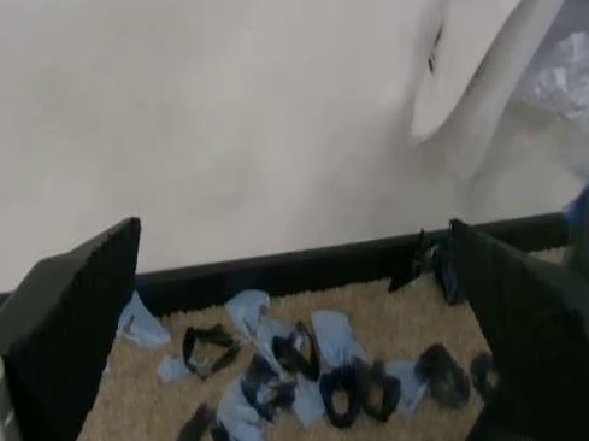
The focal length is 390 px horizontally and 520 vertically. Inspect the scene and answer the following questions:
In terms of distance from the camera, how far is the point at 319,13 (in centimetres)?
33.3

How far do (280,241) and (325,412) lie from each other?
14.7cm

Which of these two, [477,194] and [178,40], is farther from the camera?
[477,194]

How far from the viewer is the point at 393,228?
49.8cm

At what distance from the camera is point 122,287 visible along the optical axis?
10.8 centimetres

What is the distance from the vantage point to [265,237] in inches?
17.47

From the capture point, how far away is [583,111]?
15.57 inches

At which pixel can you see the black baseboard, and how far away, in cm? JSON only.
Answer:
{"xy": [276, 272], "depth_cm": 46.4}

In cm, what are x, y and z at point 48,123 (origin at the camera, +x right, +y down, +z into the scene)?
(-20.2, -6.0, 30.7)

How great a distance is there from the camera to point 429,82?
0.361m

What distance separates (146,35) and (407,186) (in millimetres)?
308

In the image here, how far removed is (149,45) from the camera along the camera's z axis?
0.992 ft

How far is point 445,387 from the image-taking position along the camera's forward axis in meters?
0.451

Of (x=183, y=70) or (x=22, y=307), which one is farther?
(x=183, y=70)

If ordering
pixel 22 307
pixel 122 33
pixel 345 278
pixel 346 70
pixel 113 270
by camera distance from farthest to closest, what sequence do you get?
1. pixel 345 278
2. pixel 346 70
3. pixel 122 33
4. pixel 113 270
5. pixel 22 307

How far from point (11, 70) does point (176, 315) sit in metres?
0.246

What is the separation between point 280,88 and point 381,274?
0.249 meters

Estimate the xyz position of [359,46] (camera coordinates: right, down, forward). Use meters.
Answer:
(0.058, -0.117, 0.360)
